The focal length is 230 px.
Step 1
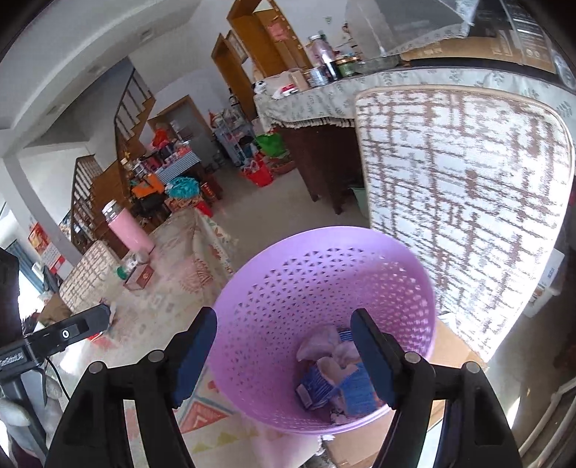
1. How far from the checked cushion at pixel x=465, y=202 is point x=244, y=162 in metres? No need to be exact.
3.8 m
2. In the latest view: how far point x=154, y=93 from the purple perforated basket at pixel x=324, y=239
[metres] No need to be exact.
5.3 m
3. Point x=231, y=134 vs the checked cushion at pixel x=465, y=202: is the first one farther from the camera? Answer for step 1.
Yes
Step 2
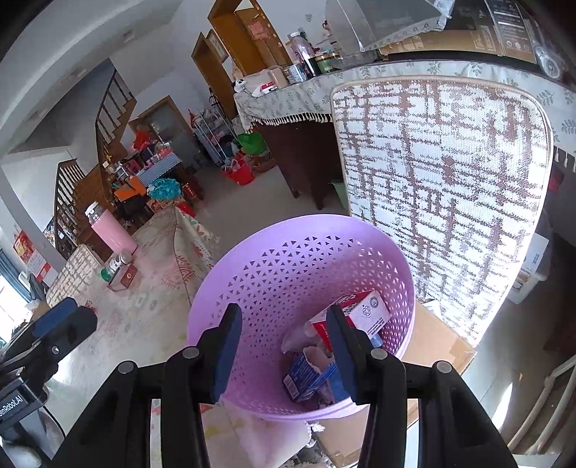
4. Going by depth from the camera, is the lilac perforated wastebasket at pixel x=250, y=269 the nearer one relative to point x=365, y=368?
No
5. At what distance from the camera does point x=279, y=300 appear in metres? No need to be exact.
0.3 m
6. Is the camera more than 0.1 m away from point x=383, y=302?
Yes
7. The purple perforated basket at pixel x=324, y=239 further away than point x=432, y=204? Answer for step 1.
No
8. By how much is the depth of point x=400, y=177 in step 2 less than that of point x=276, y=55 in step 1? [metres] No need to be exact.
1.7 m
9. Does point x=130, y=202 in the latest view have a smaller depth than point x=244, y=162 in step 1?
Yes
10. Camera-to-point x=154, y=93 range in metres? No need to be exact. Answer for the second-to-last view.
3.5 m
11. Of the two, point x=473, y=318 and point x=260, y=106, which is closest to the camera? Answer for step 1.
Point x=473, y=318
